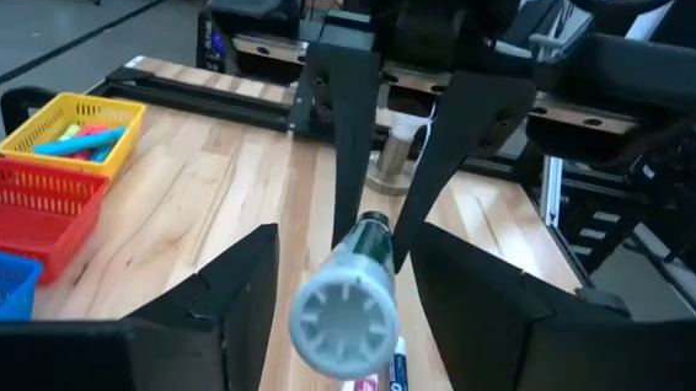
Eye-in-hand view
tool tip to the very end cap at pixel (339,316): 4.0 cm
